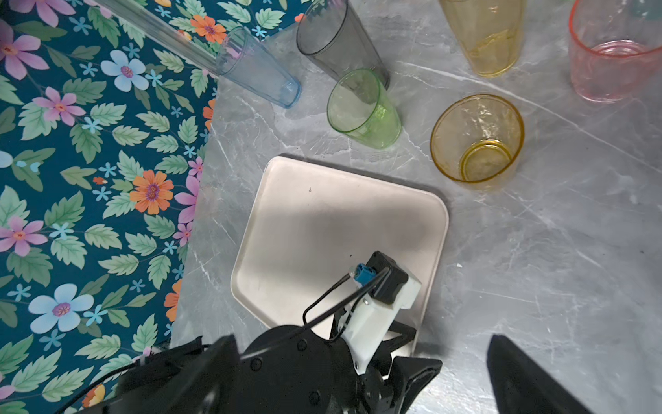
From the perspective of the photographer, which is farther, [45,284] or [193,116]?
[193,116]

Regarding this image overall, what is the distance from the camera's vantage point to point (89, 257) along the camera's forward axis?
0.646 metres

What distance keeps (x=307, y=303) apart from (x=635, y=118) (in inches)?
17.94

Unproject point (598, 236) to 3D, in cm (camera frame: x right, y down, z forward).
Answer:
(26.0, 2.7, 23.0)

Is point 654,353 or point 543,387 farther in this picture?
point 654,353

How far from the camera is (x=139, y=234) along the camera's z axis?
71.4cm

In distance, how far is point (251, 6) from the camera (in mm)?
624

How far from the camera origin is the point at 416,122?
374 millimetres

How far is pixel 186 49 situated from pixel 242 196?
0.471m

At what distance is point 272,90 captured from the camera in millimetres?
504

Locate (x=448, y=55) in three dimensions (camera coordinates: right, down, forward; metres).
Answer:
(0.172, -0.207, 0.361)

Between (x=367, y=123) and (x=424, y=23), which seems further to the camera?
(x=424, y=23)

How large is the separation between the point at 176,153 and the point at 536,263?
0.842m

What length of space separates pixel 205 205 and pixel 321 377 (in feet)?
2.047

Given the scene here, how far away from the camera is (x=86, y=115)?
0.644 metres

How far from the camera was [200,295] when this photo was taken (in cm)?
64.1

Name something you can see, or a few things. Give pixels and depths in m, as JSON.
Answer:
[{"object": "pink tumbler", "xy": [635, 43], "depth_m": 0.230}]

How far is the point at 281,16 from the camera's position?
634 millimetres
